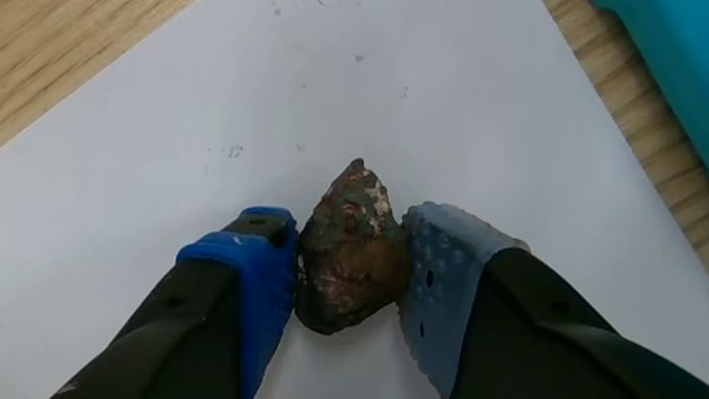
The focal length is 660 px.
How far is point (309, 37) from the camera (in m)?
0.112
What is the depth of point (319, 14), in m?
0.112
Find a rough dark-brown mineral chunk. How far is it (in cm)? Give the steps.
Location: (352, 242)
Edge pixels: (298, 245), (407, 250)
Apparent span = √((407 - 298)² + (250 - 245)²) = 109 px
True span ≈ 2.1 cm
Depth = focal length · true span / apparent span = 660 · 2.1 / 109 = 12.7 cm
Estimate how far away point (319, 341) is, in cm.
12.1
